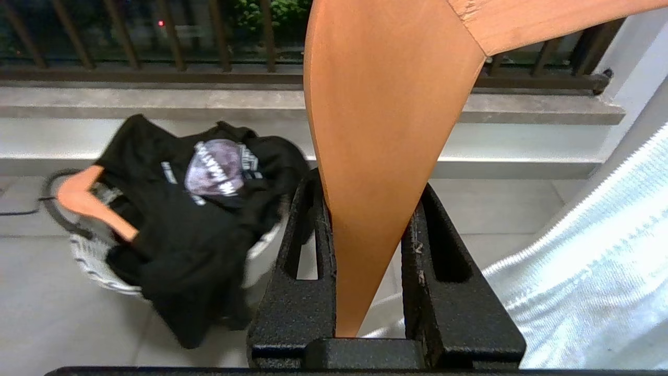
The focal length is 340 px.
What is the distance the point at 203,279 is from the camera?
495 mm

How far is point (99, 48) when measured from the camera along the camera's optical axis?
913 mm

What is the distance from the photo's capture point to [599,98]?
0.974 meters

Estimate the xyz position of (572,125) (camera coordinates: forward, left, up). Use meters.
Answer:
(0.999, -0.698, 0.186)

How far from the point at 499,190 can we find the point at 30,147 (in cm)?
145.4

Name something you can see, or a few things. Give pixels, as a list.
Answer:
- broad orange-brown wooden hanger [386, 130]

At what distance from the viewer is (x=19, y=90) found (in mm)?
929

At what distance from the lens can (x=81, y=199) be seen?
0.549 metres

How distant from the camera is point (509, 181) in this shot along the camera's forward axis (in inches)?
43.81

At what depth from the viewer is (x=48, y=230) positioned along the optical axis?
94.1 centimetres

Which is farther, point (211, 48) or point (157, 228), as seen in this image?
point (211, 48)

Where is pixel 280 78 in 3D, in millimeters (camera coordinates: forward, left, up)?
(939, 156, 306)

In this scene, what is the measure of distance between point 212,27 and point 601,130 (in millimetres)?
1159

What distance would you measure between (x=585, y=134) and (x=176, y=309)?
1173mm

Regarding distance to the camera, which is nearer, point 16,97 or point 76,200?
point 76,200

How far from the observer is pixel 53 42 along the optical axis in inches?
35.45

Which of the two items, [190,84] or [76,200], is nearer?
[76,200]

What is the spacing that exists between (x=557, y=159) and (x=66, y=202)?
1270mm
